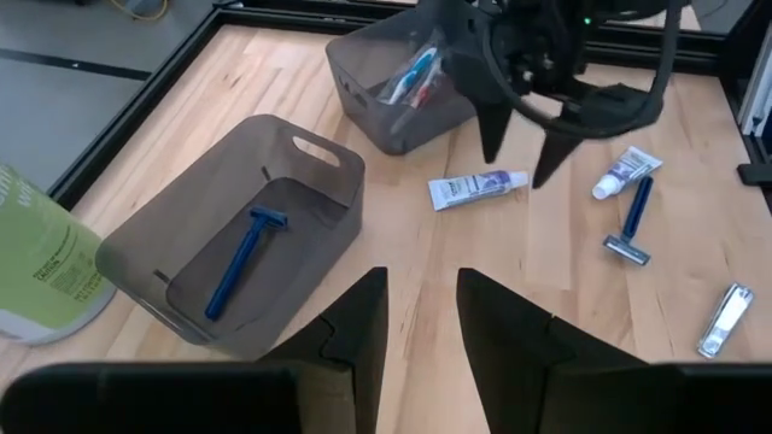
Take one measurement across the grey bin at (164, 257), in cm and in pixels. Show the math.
True span ≈ 15.1 cm
Opposite edges: (179, 177), (318, 283)
Span in the image = √((318 - 179)² + (283 - 177)²) = 175 px
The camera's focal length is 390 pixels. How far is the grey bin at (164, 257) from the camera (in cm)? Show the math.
Depth = focal length · true span / span in the image = 390 · 15.1 / 175 = 33.7 cm
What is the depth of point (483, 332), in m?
0.084
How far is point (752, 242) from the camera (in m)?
0.377
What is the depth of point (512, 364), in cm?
7.0
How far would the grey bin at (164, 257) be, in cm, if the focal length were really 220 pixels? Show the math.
Depth = focal length · true span / span in the image = 220 · 15.1 / 175 = 19.0 cm
